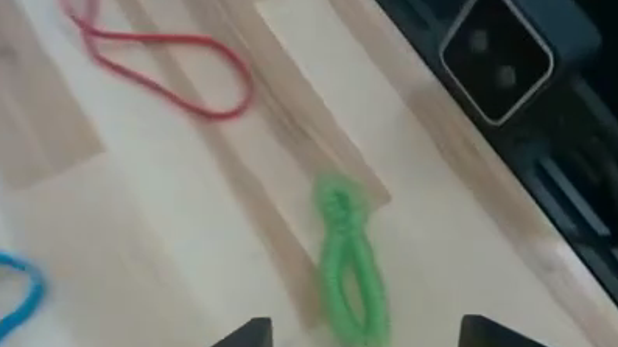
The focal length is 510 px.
[INFO] the green coil seen at <349, 270> distance along gripper axis: 8.3 cm
